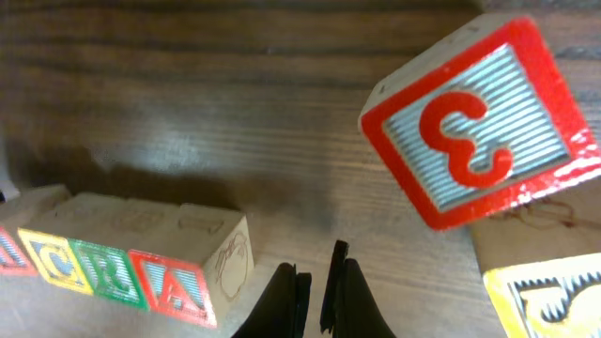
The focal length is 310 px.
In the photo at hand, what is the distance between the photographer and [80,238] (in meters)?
0.114

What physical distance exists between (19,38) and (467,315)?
0.198 m

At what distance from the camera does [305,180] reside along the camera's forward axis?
10.5 cm

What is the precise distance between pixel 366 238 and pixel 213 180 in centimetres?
6.1

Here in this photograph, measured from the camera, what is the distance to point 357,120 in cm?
9.0

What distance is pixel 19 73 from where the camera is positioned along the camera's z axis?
12.6cm

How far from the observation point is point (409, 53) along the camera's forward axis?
0.078m

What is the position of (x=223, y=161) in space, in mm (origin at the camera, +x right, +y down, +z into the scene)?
(-27, -2, 112)

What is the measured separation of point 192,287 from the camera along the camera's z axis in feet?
0.331

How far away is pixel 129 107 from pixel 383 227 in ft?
0.339

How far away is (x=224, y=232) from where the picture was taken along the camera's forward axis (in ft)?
0.361

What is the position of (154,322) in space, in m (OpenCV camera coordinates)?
(-0.088, 0.095, 0.185)

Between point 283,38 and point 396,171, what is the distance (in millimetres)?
51

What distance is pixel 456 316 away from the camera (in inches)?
4.33

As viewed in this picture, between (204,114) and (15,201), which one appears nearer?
(204,114)

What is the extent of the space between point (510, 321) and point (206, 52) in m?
0.108

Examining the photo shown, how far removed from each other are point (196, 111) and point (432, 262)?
0.316 ft

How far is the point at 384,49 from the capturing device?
79 mm

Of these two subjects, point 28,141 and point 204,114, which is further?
point 28,141

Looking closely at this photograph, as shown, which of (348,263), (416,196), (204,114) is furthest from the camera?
(204,114)

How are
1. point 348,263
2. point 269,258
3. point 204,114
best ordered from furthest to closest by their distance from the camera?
1. point 269,258
2. point 204,114
3. point 348,263

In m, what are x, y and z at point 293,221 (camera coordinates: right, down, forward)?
(-0.002, 0.020, 0.114)

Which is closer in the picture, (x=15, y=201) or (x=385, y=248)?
(x=385, y=248)
